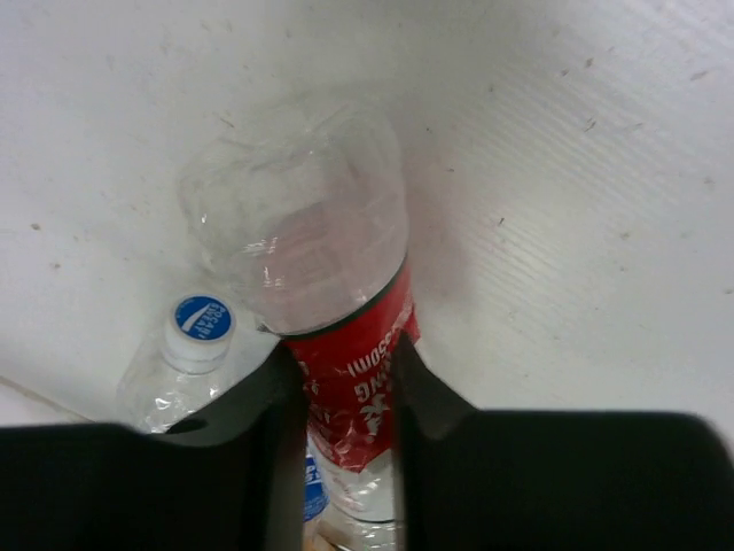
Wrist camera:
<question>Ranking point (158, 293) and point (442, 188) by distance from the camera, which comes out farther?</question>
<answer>Point (158, 293) is further.</answer>
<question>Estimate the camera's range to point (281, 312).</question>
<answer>126mm or so.</answer>
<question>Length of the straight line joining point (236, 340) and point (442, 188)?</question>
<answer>Just about 153mm.</answer>
